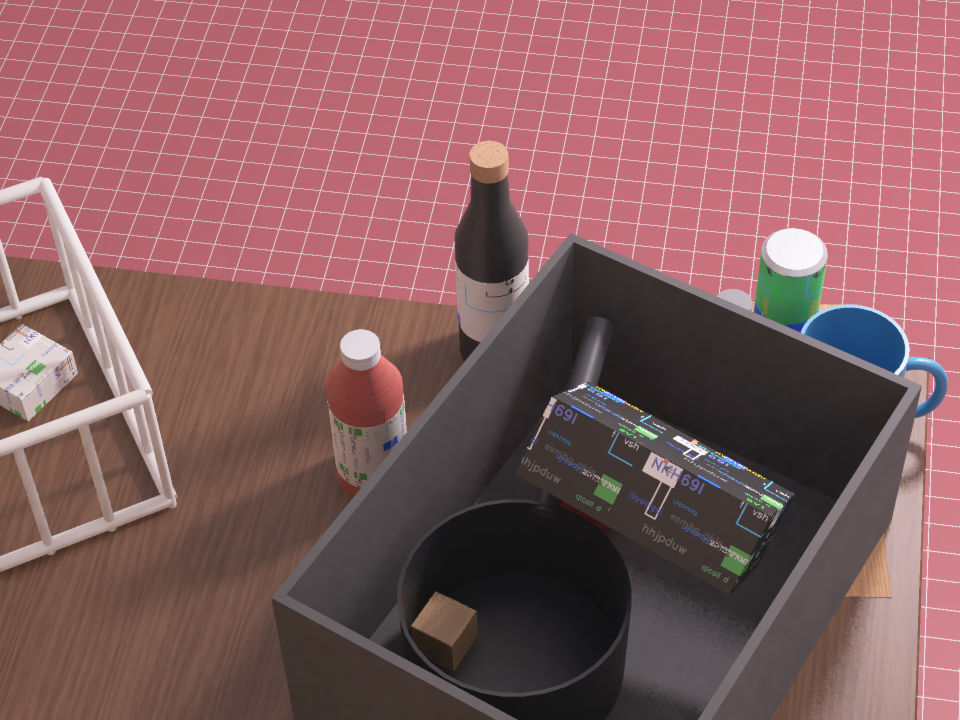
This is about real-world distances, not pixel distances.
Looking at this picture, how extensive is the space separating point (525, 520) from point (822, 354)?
0.256 meters

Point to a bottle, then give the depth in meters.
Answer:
(488,248), 1.613 meters

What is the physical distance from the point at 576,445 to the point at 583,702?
185 mm

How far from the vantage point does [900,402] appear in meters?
1.479

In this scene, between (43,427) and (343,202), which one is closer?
(43,427)

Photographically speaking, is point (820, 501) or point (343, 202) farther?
point (343, 202)

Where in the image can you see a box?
(654, 485)

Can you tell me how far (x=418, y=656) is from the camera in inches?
56.57

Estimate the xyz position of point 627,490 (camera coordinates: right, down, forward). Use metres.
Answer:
(0.104, 0.092, 1.424)

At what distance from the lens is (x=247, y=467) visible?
5.477ft

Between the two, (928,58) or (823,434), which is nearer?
(823,434)

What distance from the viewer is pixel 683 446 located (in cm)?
146.7

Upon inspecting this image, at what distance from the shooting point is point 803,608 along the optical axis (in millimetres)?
1440

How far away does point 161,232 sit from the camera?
2.716m

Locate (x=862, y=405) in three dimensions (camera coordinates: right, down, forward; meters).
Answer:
(0.289, 0.034, 1.530)

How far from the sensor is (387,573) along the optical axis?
153.3cm

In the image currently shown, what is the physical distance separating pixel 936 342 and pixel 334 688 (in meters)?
1.343

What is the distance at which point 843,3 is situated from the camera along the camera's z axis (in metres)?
2.982

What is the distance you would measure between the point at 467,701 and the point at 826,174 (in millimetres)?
1580
